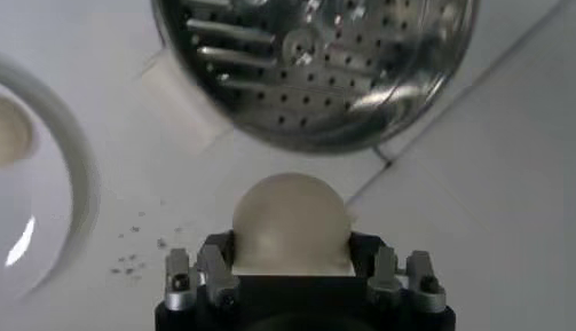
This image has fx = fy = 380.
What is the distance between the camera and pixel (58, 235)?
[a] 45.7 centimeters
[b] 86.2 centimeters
[a]
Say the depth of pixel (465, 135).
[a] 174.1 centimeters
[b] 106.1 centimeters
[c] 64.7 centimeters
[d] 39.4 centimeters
[c]
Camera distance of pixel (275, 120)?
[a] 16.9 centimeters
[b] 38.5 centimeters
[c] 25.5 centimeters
[b]
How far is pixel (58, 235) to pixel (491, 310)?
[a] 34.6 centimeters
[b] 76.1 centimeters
[b]
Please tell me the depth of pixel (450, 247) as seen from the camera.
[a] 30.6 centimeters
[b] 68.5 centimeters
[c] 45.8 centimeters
[b]
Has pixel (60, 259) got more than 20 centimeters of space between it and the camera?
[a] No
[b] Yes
[b]
